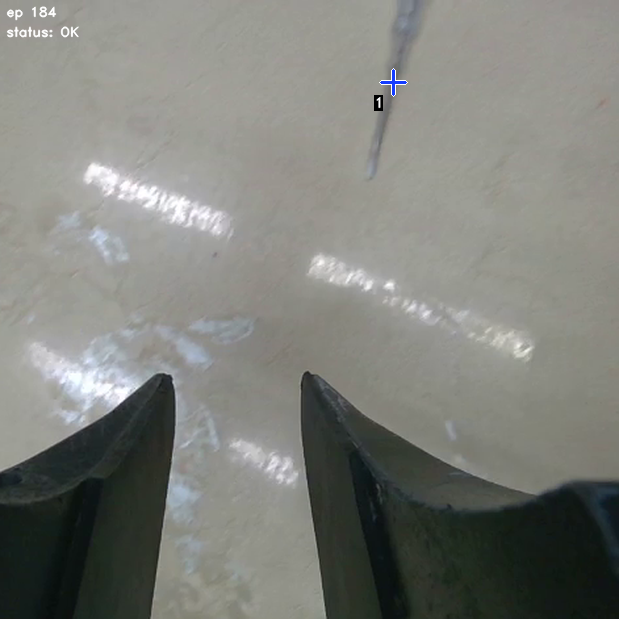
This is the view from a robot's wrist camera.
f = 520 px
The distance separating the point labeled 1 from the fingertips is 17.6 centimeters.
